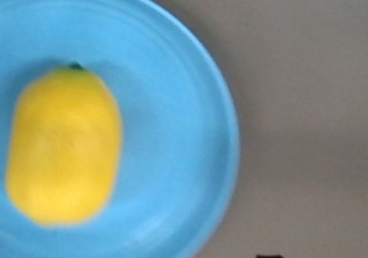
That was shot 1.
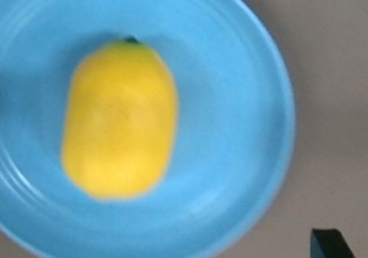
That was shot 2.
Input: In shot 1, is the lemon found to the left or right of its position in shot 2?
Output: Left.
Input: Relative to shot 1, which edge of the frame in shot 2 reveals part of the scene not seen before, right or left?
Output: Left.
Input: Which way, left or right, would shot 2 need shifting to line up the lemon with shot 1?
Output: Left.
